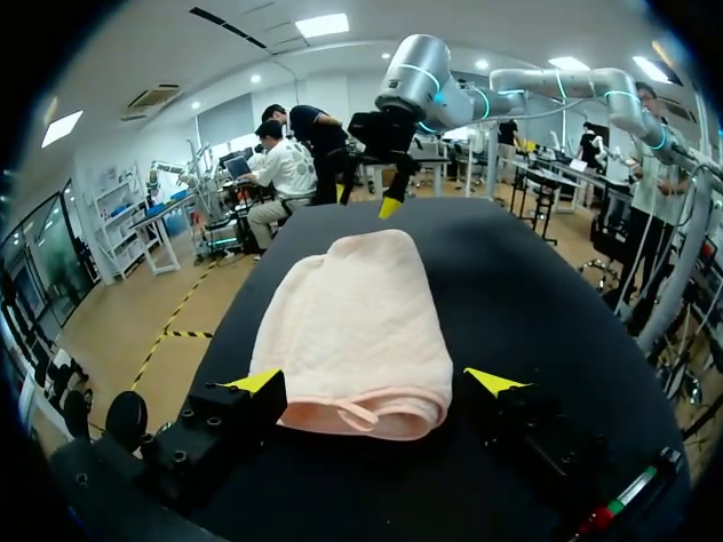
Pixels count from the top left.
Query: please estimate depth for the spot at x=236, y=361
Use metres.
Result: Around 0.272 metres.
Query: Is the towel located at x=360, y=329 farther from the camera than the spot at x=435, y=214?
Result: No.
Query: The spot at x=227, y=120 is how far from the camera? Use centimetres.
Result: Around 327.6 centimetres.
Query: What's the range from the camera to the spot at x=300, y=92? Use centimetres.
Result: Around 315.0 centimetres.
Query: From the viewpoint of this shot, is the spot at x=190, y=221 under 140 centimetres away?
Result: No.
